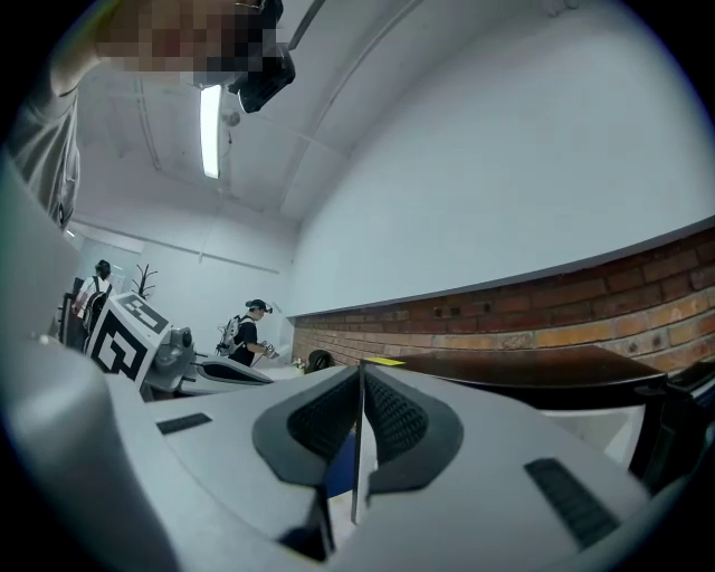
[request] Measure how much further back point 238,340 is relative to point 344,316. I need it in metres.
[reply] 0.31
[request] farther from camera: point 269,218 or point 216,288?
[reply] point 269,218
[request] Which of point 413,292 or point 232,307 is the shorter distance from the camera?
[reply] point 413,292
